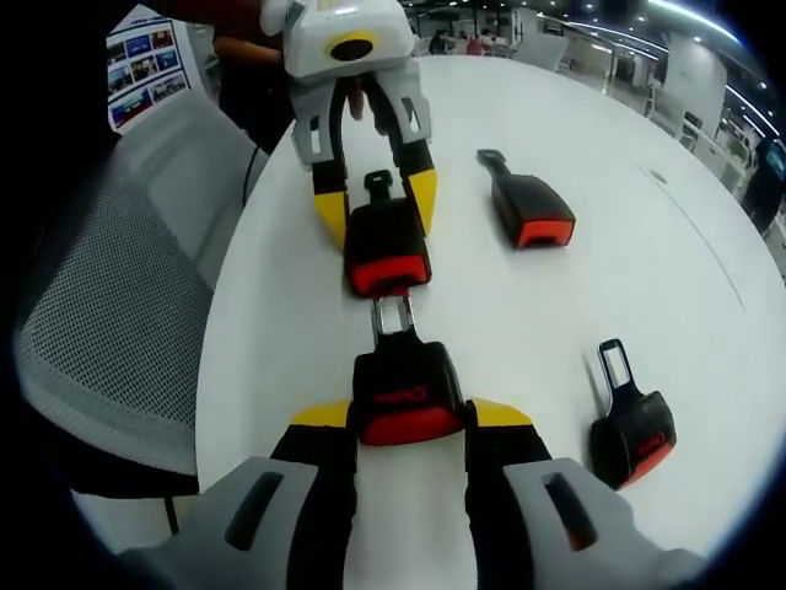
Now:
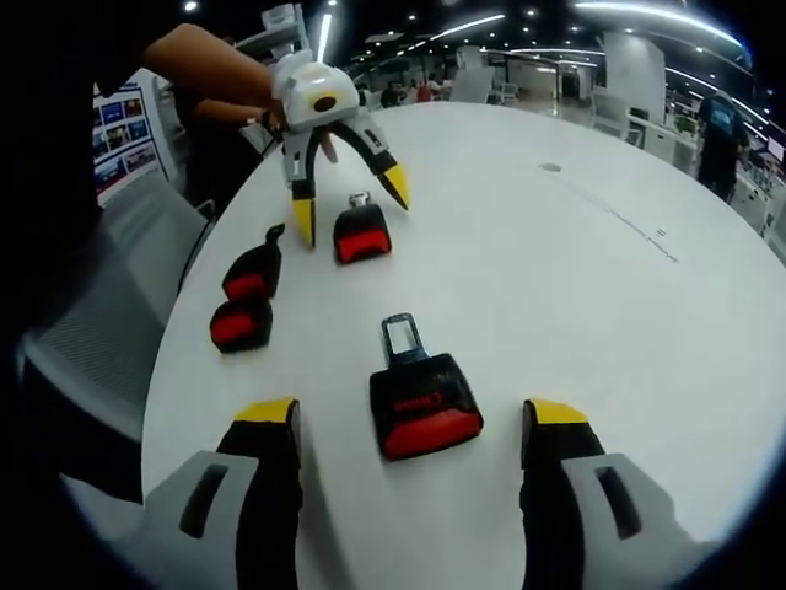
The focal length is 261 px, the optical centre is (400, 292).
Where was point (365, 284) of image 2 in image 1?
[545, 275]
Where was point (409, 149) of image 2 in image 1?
[507, 104]
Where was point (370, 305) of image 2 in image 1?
[560, 308]
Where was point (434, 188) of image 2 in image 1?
[564, 161]
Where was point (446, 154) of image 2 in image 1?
[552, 121]
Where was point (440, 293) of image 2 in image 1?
[621, 304]
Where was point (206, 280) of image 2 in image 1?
[271, 225]
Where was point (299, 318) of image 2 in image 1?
[467, 313]
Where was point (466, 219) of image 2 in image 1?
[613, 213]
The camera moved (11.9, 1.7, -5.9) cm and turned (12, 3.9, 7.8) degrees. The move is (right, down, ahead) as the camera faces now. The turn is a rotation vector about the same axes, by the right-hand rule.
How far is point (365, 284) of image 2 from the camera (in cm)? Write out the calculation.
In image 1: (545, 275)
Lens distortion: too large to triangulate
Estimated depth: about 22.4 cm
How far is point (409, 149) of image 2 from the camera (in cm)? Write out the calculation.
In image 1: (507, 104)
Lens distortion: too large to triangulate
Estimated depth: about 54.3 cm
